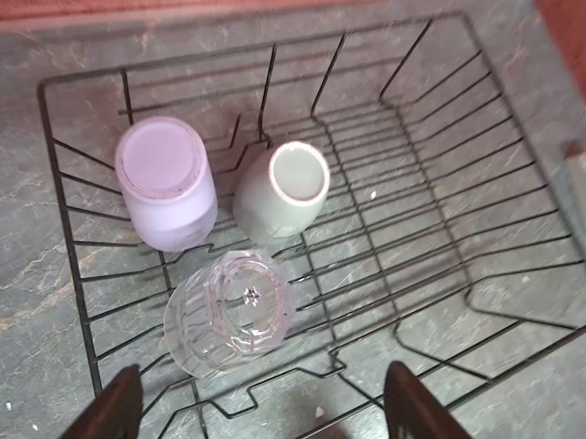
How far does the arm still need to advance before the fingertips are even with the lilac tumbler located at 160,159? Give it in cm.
15.1 cm
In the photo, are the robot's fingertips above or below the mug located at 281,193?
below
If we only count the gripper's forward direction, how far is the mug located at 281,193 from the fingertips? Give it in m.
0.176 m
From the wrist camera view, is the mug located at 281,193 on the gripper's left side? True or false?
false
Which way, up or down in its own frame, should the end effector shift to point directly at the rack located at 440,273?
down
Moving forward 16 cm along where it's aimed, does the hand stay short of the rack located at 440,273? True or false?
true
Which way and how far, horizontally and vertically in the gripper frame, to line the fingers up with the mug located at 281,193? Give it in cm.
right 1.5 cm, then down 3.8 cm
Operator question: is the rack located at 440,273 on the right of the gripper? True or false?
true
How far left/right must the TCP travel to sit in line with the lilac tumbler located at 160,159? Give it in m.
left 0.069 m
